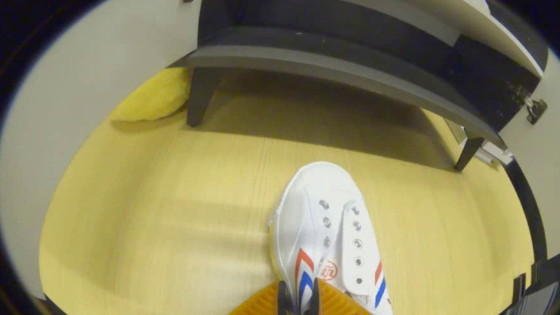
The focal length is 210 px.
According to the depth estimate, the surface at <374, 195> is 0.22 m from the camera.
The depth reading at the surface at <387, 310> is 0.09 m.
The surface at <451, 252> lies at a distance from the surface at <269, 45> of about 0.36 m.
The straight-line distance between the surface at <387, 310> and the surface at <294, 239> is 0.09 m.
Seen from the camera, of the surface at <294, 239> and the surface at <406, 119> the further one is the surface at <406, 119>.
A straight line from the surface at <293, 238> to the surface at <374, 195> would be 0.13 m long.
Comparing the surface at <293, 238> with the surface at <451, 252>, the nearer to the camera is the surface at <293, 238>.
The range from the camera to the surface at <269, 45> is 0.19 m.
